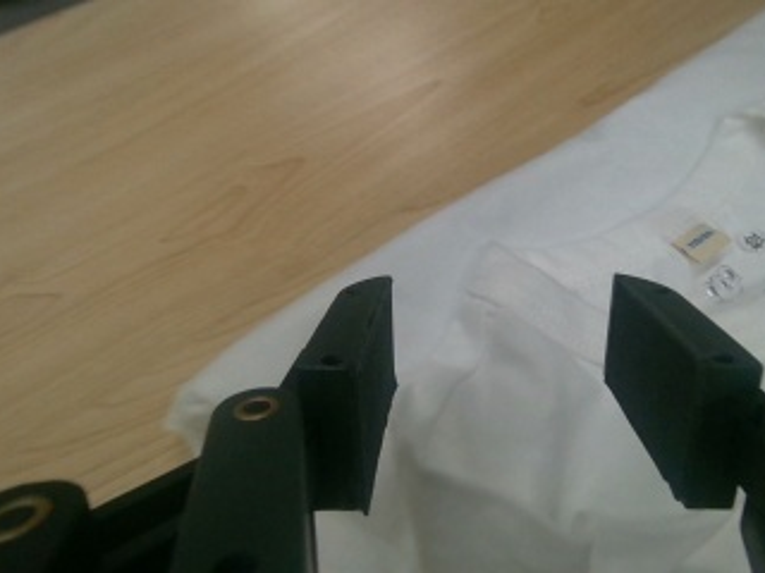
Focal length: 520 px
For my lab report, what is the width of the small tan label?
(A) 5.4cm
(B) 2.6cm
(C) 1.3cm
-> (C)
How far is the small tan label from me, looking through this camera?
(A) 35.4cm
(B) 8.9cm
(C) 17.8cm
-> (C)
